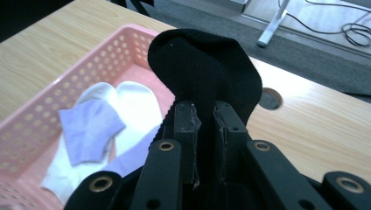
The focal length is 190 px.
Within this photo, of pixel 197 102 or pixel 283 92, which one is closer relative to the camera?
pixel 197 102

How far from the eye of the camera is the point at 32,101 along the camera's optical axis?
23.7cm

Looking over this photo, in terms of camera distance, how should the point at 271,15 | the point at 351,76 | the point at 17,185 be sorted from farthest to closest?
the point at 271,15 > the point at 351,76 > the point at 17,185

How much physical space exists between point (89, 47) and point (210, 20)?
130.2 centimetres

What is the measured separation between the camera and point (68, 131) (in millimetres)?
271

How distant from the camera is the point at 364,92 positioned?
3.852 feet

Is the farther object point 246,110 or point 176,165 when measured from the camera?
point 246,110

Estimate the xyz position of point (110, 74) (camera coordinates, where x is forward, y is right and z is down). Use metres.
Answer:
(0.336, -0.132, -0.053)

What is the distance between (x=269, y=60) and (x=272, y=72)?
1.034 m

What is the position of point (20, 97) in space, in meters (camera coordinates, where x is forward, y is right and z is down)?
(0.335, -0.292, -0.013)

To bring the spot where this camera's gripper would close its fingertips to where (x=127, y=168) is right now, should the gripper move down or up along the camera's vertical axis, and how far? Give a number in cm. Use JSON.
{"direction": "down", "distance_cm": 8.2}

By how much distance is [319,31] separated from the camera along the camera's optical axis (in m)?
1.456

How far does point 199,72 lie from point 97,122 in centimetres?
23.7

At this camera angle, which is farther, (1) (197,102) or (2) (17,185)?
(2) (17,185)

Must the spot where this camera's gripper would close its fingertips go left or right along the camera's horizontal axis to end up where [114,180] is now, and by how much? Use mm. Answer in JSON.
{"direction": "left", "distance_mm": 30}

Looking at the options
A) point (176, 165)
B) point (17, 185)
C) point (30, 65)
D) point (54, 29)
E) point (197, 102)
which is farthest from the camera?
point (54, 29)

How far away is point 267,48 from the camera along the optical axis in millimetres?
1356

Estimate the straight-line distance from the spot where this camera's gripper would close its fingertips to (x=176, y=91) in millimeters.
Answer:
20

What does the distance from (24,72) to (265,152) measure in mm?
463

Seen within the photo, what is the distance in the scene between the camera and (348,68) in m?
1.273

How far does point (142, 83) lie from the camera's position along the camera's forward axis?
357mm

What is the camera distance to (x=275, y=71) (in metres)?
0.382

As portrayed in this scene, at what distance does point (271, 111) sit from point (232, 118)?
27.8cm

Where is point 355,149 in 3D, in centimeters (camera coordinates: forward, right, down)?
(29.6, 26.8, 7.1)

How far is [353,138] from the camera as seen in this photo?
306mm

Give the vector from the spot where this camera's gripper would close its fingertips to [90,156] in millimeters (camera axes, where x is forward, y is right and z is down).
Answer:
(155, -143, 66)

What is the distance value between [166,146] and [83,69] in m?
0.265
